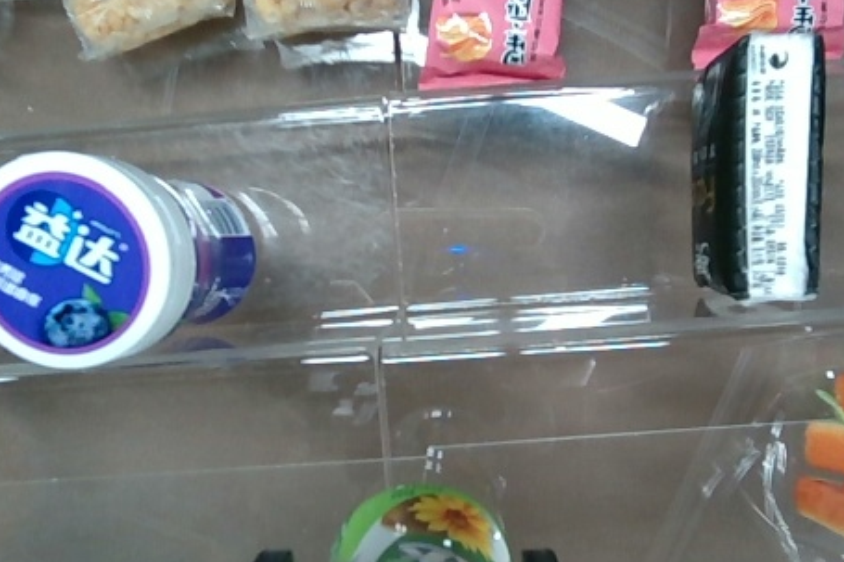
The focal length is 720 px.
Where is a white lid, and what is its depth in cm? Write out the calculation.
Location: (145, 229)
Edges: (75, 153), (75, 368)
Span in the image = 368 − 153 = 215 px
True span ≈ 5.4 cm
Distance = focal length × true span / span in the image = 720 × 5.4 / 215 = 18.1 cm
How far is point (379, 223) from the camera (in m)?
0.34
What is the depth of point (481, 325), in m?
0.34
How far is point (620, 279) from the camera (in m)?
0.34
